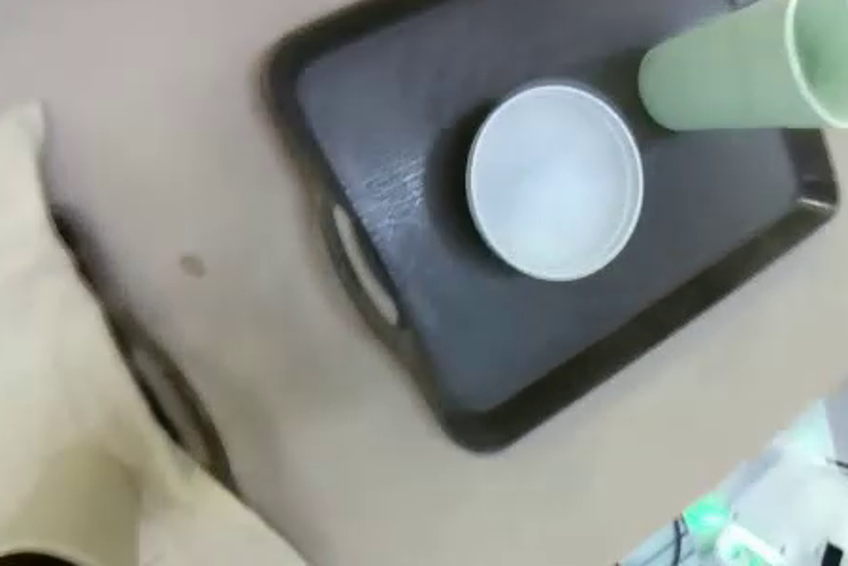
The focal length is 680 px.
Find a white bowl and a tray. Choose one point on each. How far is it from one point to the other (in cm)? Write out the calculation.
White bowl: pixel (554, 182), depth ≈ 41.6 cm
Tray: pixel (379, 91), depth ≈ 38.9 cm
Gap across the image ≈ 12.0 cm
Depth gap = 41.6 - 38.9 = 2.7 cm
Total distance = √(gap across the image² + depth gap²) = √(12.0² + 2.7²) = 12.3 cm
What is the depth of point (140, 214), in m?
0.357
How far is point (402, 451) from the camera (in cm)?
44.9
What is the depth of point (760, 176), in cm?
50.5
